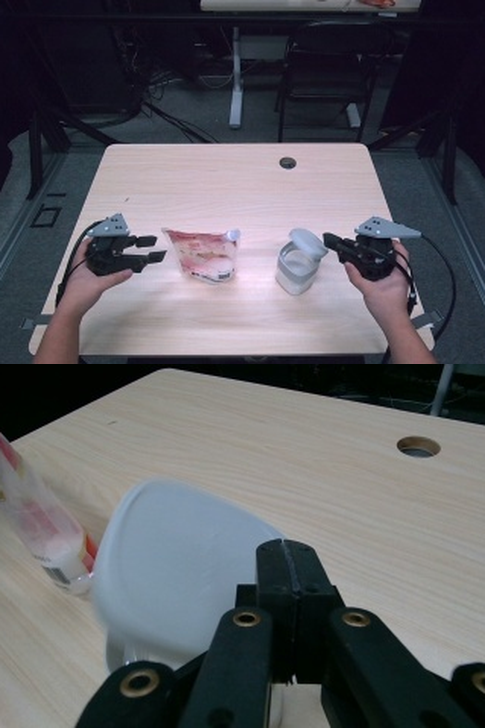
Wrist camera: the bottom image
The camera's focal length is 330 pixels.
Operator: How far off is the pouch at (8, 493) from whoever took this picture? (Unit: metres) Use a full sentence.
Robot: Seen from the camera, the pouch at (8, 493) lies at a depth of 0.226 metres.
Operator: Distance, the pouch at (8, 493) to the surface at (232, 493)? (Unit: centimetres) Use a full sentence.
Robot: The surface at (232, 493) lies at a distance from the pouch at (8, 493) of about 20.9 centimetres.
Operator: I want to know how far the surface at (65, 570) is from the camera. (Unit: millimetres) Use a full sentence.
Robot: The depth of the surface at (65, 570) is 256 millimetres.
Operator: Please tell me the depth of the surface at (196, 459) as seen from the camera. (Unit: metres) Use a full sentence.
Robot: The surface at (196, 459) lies at roughly 0.433 metres from the camera.
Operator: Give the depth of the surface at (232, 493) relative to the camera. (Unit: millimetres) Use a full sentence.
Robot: Measured from the camera, the surface at (232, 493) is 373 millimetres away.
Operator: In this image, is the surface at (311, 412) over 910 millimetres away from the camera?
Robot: No
